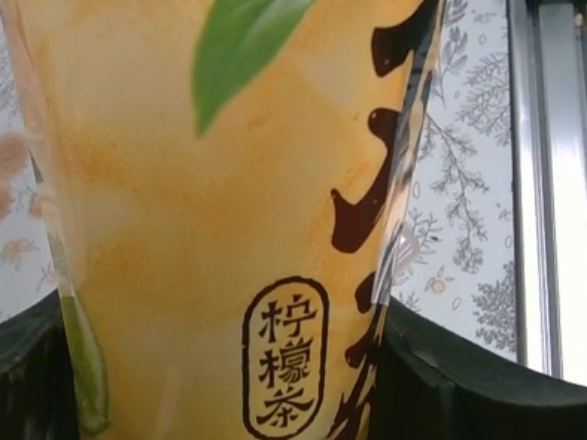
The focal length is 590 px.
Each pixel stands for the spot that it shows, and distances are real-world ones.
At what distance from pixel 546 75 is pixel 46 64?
41.0 cm

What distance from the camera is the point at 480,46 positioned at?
0.423m

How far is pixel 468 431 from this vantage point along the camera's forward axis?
0.071m

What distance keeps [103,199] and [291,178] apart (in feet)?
0.073

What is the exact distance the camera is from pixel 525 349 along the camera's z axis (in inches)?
14.20

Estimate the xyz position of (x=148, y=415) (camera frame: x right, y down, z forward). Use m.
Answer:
(-0.020, 0.027, 0.081)

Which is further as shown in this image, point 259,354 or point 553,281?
point 553,281

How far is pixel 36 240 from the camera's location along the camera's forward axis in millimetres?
415

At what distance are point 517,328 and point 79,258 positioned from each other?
33.8 centimetres

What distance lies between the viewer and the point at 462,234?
0.385m

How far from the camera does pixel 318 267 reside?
7.1 cm

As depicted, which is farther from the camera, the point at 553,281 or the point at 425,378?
the point at 553,281

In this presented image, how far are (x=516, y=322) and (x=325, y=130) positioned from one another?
0.336 metres

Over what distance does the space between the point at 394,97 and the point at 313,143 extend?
11 millimetres

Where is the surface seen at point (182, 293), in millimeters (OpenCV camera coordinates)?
(-13, 9, 70)

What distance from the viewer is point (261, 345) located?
0.074 m

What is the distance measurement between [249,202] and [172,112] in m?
0.013

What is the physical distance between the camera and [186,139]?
0.199ft

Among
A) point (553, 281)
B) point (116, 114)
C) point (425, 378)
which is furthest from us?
point (553, 281)

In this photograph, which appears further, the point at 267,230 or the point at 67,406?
the point at 67,406

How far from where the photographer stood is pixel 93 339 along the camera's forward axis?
3.11 inches

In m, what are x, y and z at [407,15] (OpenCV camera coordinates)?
(0.012, -0.021, 0.062)

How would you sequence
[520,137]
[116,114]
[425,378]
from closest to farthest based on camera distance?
1. [116,114]
2. [425,378]
3. [520,137]
